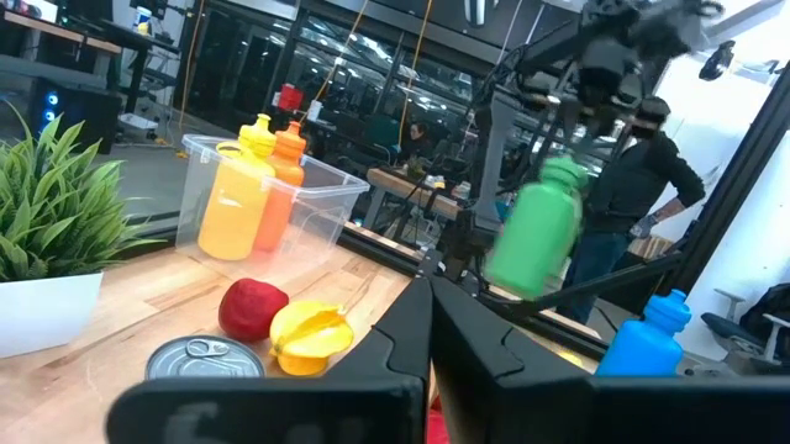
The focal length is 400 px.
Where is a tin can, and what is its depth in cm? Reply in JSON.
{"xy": [212, 357], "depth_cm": 32.3}
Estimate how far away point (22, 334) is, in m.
0.287
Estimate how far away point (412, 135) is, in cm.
462.5
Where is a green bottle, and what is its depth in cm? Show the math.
Location: (547, 202)
Edge pixels: (513, 212), (573, 241)
Span in the image = √((573 − 513)² + (241 − 212)²) = 67 px
Physical span ≈ 7.9 cm
Distance from the camera = focal length × physical span ÷ span in the image = 400 × 7.9 ÷ 67 = 47.2 cm
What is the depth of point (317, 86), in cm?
462.4
